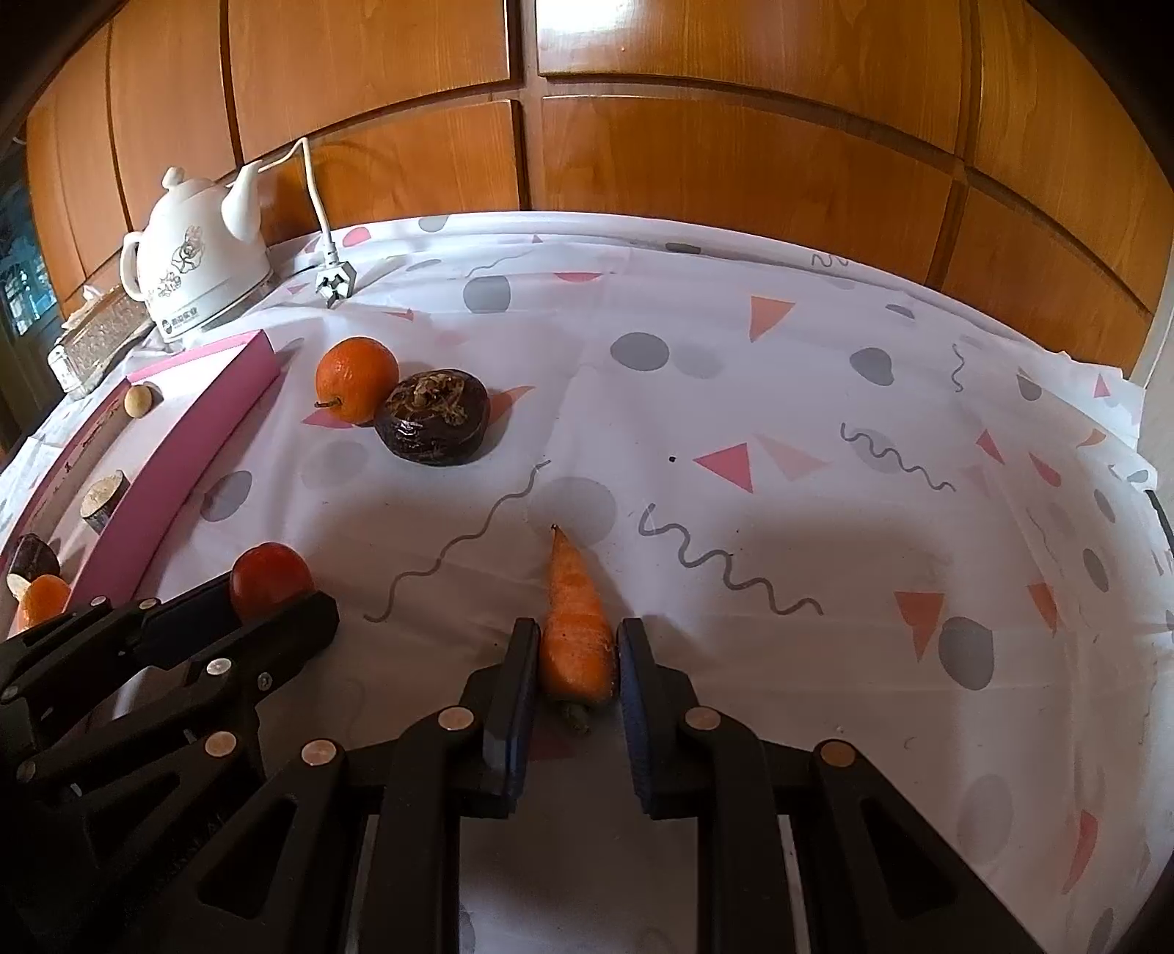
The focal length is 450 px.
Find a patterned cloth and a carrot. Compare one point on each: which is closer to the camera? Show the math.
Patterned cloth: at (878, 514), depth ≈ 15.2 cm
Carrot: at (577, 650), depth ≈ 10.7 cm
Depths: 10.7 < 15.2
Answer: carrot
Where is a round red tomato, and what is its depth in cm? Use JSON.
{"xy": [271, 574], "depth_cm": 11.2}
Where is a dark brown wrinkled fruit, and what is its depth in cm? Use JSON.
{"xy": [434, 419], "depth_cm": 15.8}
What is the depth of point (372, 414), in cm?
17.8
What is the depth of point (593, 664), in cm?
10.4
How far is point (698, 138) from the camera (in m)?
0.26
